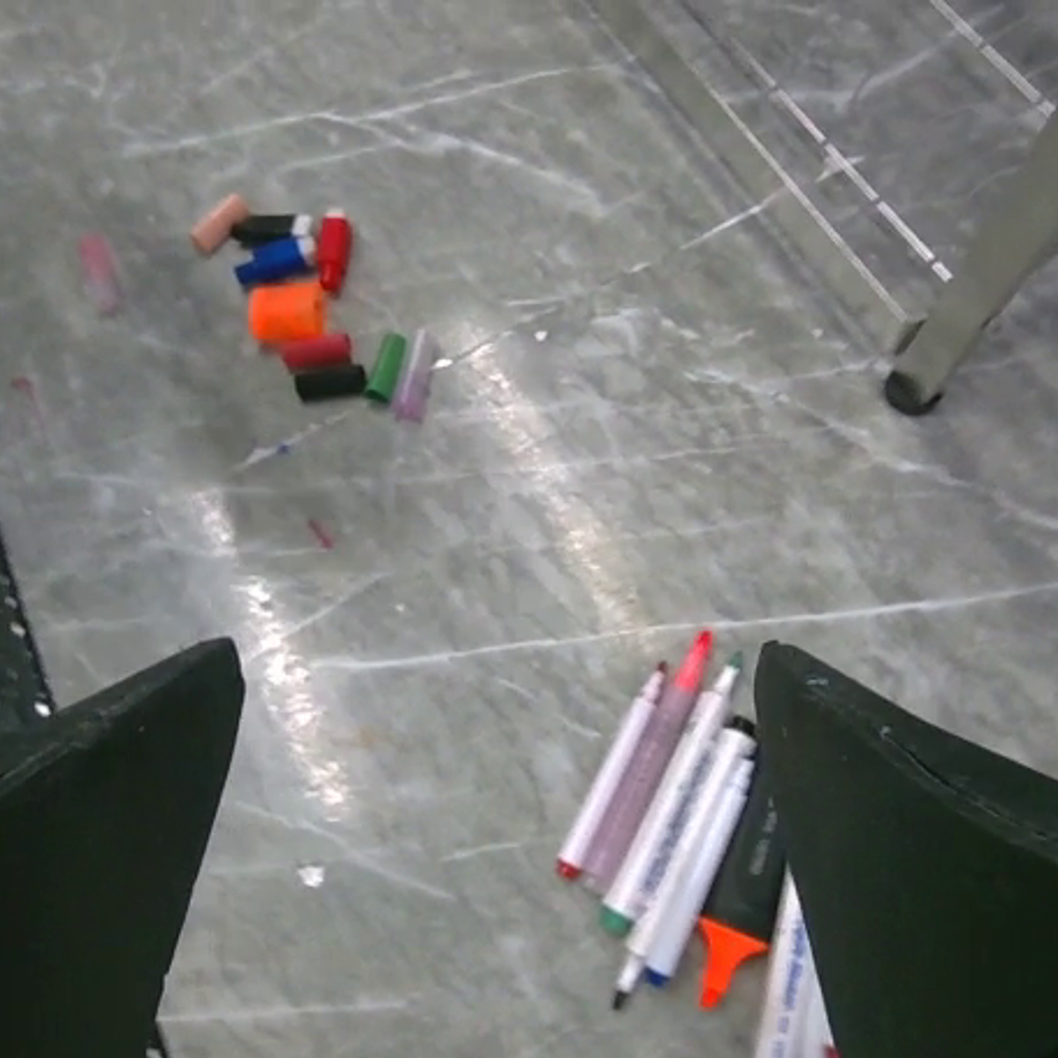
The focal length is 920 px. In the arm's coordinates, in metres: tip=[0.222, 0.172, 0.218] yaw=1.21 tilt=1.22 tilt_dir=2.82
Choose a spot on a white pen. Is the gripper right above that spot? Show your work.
White pen: pixel (571, 857)
Going straight down, the gripper lands at: (569, 784)
Offset right in the picture ≈ 0.002 m
Offset up in the picture ≈ -0.027 m
Picture right, in the arm's axes = (cos(yaw), sin(yaw)) = (cos(1.21), sin(1.21)) = (0.353, 0.936)
Picture up, in the arm's axes = (-sin(yaw), cos(yaw)) = (-0.936, 0.353)
Move = offset right × picture right + offset up × picture up = 0.002 × (0.353, 0.936) + (-0.027) × (-0.936, 0.353) = (0.026, -0.008) m
Goal = tip + move = (0.222, 0.172) + (0.026, -0.008) = (0.248, 0.164) m
Distance to move = √(0.026² + (-0.008)²) = 0.027 m
Lined up (within 0.02 m)? 0.027 ≥ 0.02, so no
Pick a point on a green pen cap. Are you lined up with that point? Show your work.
Green pen cap: pixel (393, 349)
Going straight down, the gripper lands at: (569, 784)
Offset right in the picture ≈ -0.075 m
Offset up in the picture ≈ 0.184 m
Picture right, in the arm's axes = (cos(yaw), sin(yaw)) = (cos(1.21), sin(1.21)) = (0.353, 0.936)
Picture up, in the arm's axes = (-sin(yaw), cos(yaw)) = (-0.936, 0.353)
Move = offset right × picture right + offset up × picture up = -0.075 × (0.353, 0.936) + 0.184 × (-0.936, 0.353) = (-0.199, -0.005) m
Goal = tip + move = (0.222, 0.172) + (-0.199, -0.005) = (0.023, 0.167) m
Distance to move = √((-0.199)² + (-0.005)²) = 0.199 m
Lined up (within 0.02 m)? 0.199 ≥ 0.02, so no
